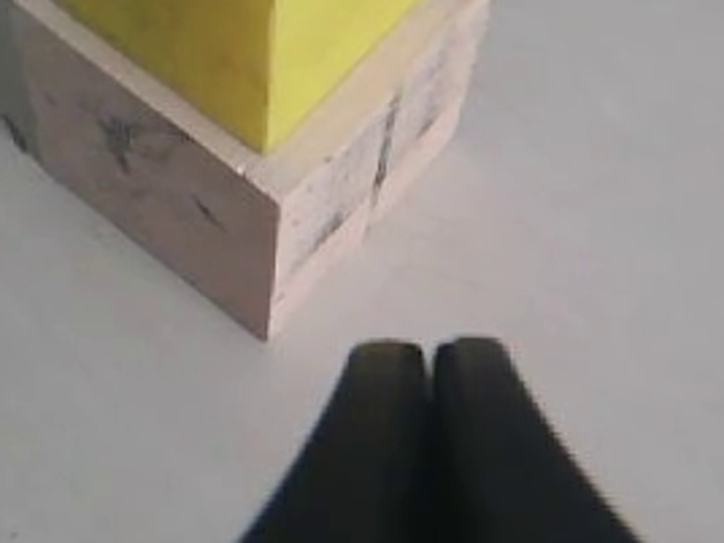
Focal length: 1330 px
- As seen in the photo, which lies farther from the camera: point (301, 187) or point (709, 482)?
= point (709, 482)
- From this vantage point, how far off is point (230, 414)? Answer in inches. Just the number.
= 13.3
- i need the depth for point (139, 276)
Answer in inches. Just the number.
= 13.8
- Determine the distance from point (139, 276) to point (182, 520). Answer in inches. Just the number.
= 2.5
- Not the pixel distance, the real one: how far is point (709, 482) from point (230, 414)? Answer in inches. Just the number.
= 4.7
- How far off is point (598, 285) from whoever took this picture? Answer in inches. Just the number.
= 14.2
- the camera and point (347, 282) less than 28 in apart?
= yes
